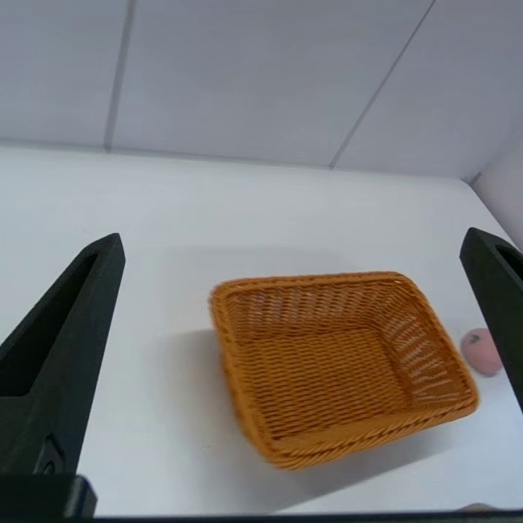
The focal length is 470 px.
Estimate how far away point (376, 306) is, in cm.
59.7
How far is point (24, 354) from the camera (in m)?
0.084
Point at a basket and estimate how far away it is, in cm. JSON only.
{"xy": [343, 365], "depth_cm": 56.8}
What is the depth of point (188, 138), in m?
0.706
